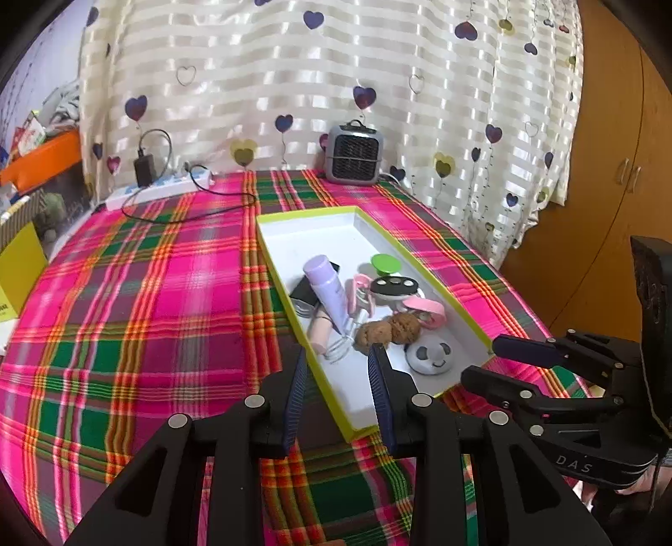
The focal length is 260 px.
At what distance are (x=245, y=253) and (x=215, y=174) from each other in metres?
0.367

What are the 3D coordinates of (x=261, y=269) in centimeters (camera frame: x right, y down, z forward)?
(-8.6, -1.9, 29.0)

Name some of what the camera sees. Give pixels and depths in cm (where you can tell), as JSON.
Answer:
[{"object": "grey panda stone", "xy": [431, 356], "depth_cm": 20.5}, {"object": "small grey heater", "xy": [355, 155], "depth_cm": 49.3}, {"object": "lilac tube", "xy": [325, 286], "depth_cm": 20.7}, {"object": "green lid", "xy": [386, 264], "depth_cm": 26.8}, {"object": "wooden cupboard", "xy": [608, 189]}]

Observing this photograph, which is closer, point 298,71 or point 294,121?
point 298,71

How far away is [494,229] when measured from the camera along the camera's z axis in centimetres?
79.2

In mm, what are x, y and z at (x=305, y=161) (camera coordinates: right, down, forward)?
(-76, -309, 588)

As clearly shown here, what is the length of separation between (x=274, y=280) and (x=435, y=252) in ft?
0.789

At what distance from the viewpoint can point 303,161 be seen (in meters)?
0.587

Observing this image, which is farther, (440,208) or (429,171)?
(440,208)

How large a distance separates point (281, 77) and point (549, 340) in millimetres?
626

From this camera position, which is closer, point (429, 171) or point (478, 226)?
point (429, 171)

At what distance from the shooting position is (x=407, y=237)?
0.388 m

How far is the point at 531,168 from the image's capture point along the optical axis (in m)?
0.594

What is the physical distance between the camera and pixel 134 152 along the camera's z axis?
0.416m

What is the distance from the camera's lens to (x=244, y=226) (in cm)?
35.9

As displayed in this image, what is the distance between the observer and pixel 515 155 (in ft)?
1.989

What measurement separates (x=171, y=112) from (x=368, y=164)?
0.469 metres

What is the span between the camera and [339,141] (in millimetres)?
474
